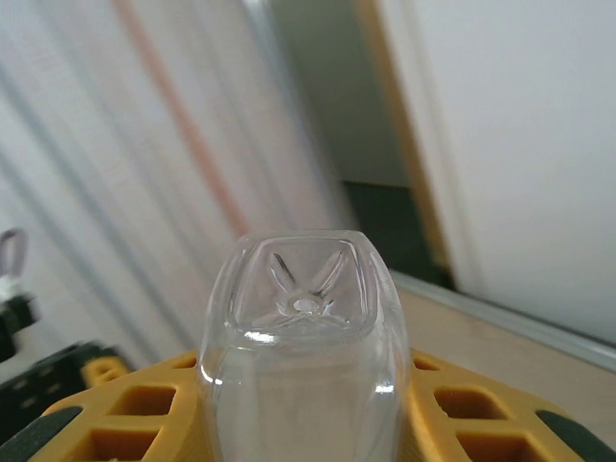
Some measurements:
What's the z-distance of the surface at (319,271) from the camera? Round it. 11 centimetres or so.
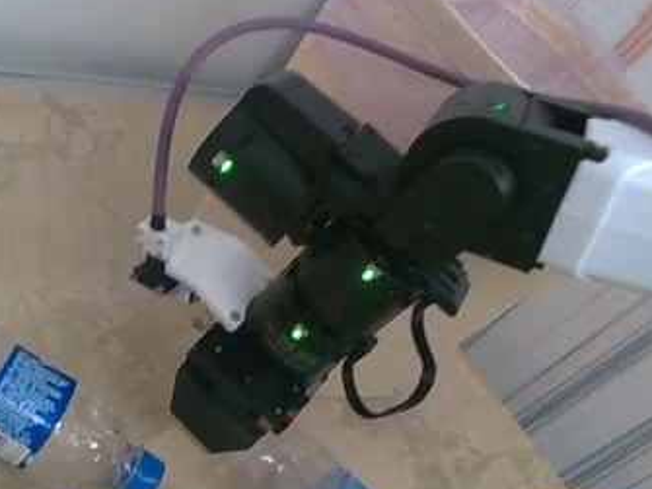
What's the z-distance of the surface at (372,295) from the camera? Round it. 36 centimetres or so.
